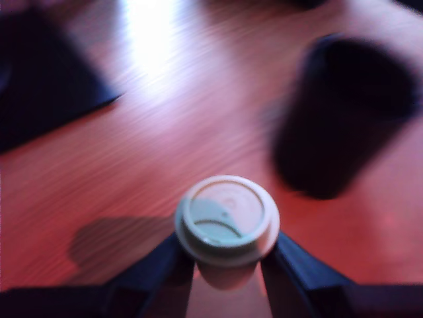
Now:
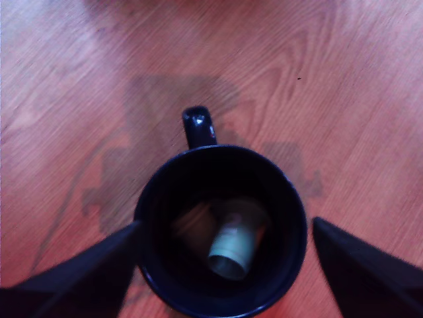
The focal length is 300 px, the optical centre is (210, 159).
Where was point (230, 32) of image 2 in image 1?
[305, 48]
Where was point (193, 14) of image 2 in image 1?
[278, 36]
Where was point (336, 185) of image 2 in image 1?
[400, 145]
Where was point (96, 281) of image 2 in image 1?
on the gripper
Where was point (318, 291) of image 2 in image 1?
[401, 214]
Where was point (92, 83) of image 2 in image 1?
[205, 60]
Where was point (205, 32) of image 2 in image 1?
[287, 46]
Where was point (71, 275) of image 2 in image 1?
on the gripper
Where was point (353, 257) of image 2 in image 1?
on the gripper
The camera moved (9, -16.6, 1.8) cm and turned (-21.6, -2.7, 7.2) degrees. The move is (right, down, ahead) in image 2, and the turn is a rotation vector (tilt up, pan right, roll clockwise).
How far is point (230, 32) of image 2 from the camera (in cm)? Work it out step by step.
In image 1: (305, 48)
Lens distortion: small
With the camera's turn undone = (305, 48) rotated by (21.6, 2.7, -7.2) degrees = (322, -131)
Disparity in y = -131 − 32 = -163 px
Pixels from centre = -131 − 159 = -290 px
Depth = (focal length × move down − pixels from centre × move ahead) / disparity = (300 × (-16.6) − (-290) × 1.8) / (-163) = (-4980 − (-522)) / (-163) = -4458 / (-163) = 27.3 cm
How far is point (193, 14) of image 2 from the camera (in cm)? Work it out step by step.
In image 1: (278, 36)
Lens distortion: small
With the camera's turn undone = (278, 36) rotated by (21.6, 2.7, -7.2) degrees = (286, -145)
Disparity in y = -145 − 14 = -159 px
Pixels from centre = -145 − 159 = -304 px
Depth = (focal length × move down − pixels from centre × move ahead) / disparity = (300 × (-16.6) − (-304) × 1.8) / (-159) = (-4980 − (-547.2)) / (-159) = -4432.8 / (-159) = 27.9 cm
